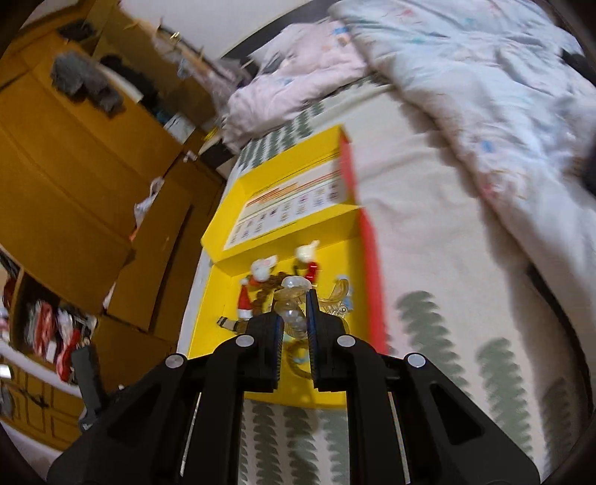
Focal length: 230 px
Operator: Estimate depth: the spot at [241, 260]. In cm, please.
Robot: 44.8cm.
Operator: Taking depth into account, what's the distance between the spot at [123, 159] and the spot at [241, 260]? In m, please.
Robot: 1.235m.
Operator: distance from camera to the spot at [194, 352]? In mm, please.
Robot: 359mm.
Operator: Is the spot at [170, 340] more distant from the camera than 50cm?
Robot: Yes.
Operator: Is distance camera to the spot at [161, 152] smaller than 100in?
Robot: Yes.
